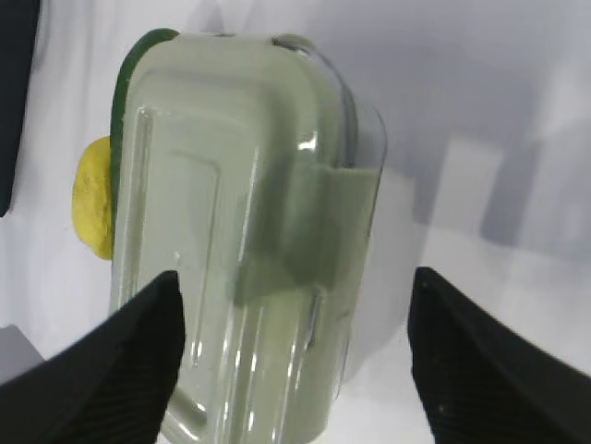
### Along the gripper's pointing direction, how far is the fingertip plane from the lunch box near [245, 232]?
1.5 centimeters.

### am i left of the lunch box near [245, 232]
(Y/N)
N.

